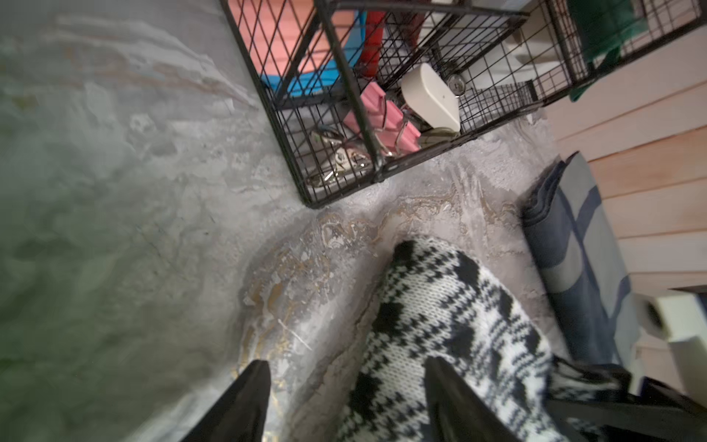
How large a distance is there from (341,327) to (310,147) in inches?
4.03

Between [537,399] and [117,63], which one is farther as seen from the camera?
[537,399]

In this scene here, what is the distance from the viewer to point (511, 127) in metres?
0.31

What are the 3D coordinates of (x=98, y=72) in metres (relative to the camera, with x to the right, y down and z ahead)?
(-0.106, -0.061, 0.105)

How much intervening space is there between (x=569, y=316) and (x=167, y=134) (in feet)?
1.35

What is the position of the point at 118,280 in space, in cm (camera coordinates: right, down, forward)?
(-9.2, 2.1, 10.0)

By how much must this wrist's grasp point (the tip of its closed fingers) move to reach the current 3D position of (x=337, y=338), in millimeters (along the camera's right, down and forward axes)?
(-6, 12, 51)

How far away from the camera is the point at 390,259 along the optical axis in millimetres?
176

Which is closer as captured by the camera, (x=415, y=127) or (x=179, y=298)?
(x=179, y=298)

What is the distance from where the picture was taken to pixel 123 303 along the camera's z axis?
100 millimetres

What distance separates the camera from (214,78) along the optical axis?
5.11 inches

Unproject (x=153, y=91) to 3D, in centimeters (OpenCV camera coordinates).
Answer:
(-9.0, -5.8, 11.5)

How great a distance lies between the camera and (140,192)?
0.352 feet

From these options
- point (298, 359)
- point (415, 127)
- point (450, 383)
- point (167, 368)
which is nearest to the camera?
point (450, 383)

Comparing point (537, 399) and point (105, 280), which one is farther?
point (537, 399)

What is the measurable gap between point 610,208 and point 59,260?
654 millimetres

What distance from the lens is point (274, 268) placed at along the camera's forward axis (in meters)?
0.13

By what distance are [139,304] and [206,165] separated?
64 millimetres

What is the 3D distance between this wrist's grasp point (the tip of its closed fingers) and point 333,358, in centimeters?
5.4

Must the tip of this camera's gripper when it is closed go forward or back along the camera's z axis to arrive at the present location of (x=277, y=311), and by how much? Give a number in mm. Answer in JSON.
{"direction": "forward", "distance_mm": 35}

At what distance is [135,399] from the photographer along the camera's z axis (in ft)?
0.32

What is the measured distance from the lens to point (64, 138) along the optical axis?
0.10m

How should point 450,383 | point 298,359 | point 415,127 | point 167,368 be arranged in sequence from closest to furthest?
point 450,383 → point 167,368 → point 298,359 → point 415,127

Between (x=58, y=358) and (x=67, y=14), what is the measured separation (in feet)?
0.42

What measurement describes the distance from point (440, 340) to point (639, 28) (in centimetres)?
21.8

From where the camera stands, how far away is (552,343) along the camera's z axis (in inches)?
11.29

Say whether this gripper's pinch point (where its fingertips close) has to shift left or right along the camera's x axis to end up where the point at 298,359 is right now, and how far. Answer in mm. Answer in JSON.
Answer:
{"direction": "left", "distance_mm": 27}
